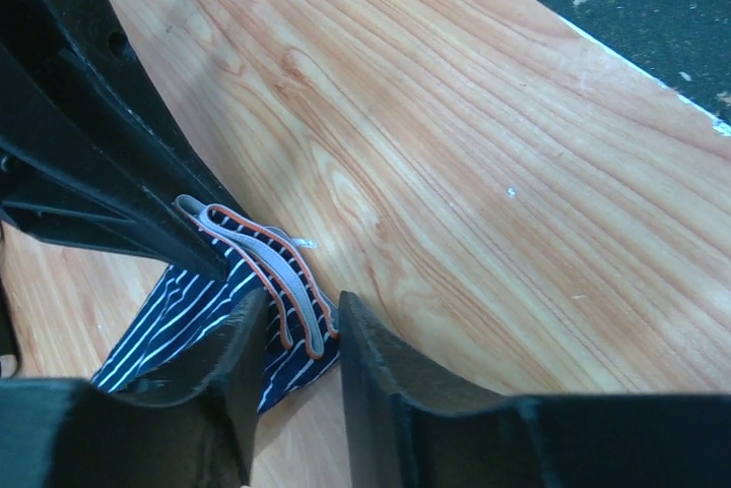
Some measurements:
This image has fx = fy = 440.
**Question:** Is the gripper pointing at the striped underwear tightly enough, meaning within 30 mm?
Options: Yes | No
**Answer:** No

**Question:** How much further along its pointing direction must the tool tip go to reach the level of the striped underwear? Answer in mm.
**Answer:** 12 mm

